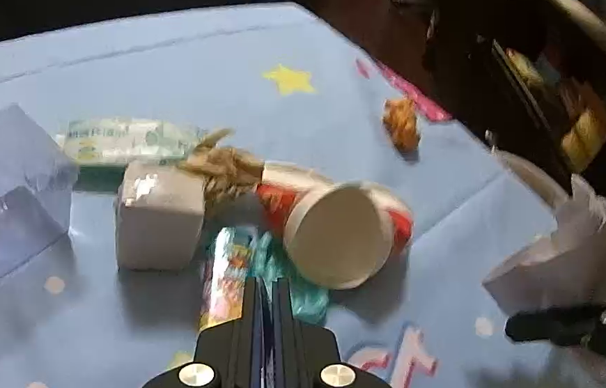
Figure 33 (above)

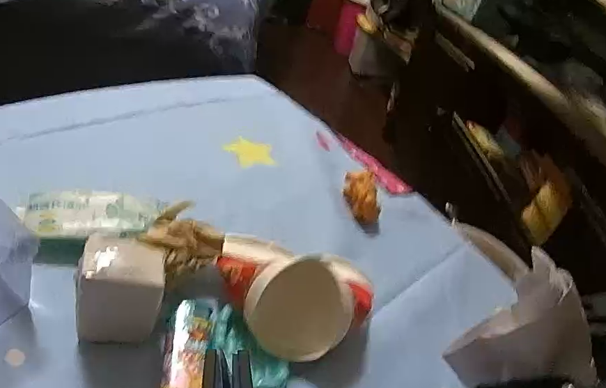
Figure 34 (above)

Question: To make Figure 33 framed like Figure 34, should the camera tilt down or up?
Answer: up

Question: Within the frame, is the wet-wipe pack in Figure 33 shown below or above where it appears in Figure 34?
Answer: above

